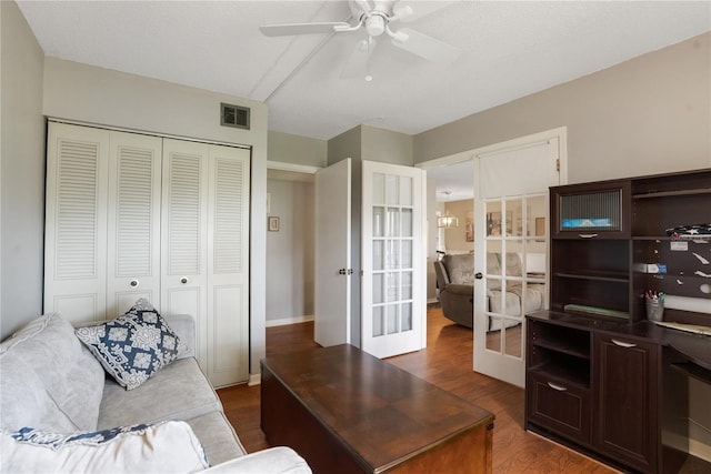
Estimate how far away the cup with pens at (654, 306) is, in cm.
198.4
